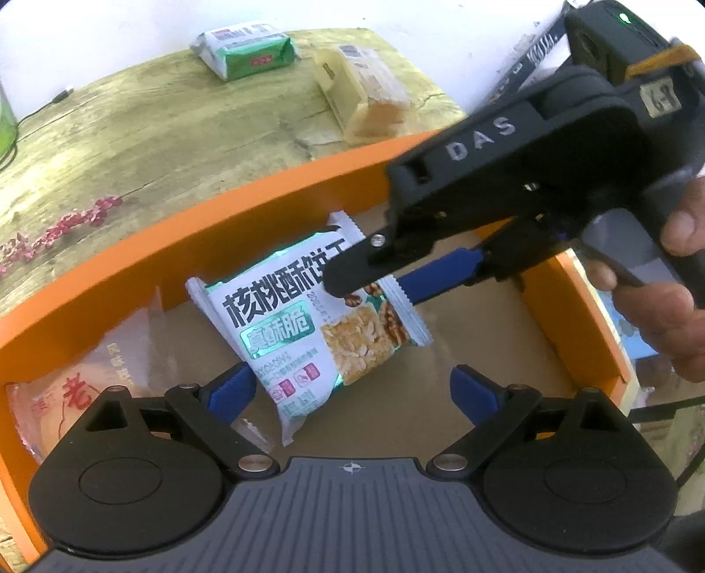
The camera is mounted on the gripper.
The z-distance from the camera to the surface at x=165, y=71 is 23 cm.
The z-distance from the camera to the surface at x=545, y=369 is 22 cm.
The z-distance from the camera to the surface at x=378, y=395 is 19 cm.
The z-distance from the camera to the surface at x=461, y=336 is 21 cm.
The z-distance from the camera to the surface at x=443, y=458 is 6 cm.
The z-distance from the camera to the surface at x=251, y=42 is 23 cm.
